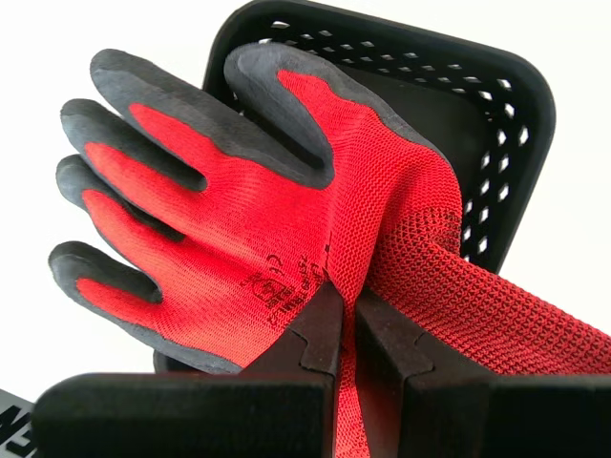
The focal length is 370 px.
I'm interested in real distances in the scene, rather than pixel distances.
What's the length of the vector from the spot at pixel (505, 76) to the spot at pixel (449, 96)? 2.0 inches.
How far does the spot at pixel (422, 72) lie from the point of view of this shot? 6.6 inches.
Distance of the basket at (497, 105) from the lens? 6.4 inches.
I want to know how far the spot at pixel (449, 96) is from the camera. 7.4 inches.
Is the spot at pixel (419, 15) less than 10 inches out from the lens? Yes.
